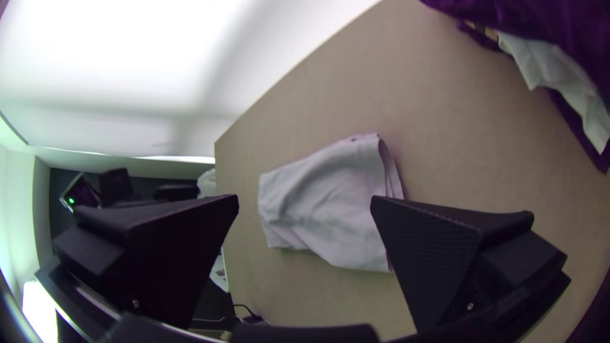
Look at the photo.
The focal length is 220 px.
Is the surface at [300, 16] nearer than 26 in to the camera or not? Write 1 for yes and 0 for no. 1
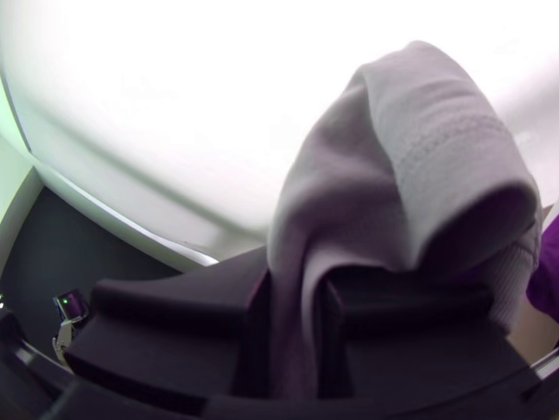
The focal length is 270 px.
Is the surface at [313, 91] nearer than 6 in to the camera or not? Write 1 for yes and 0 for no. 0
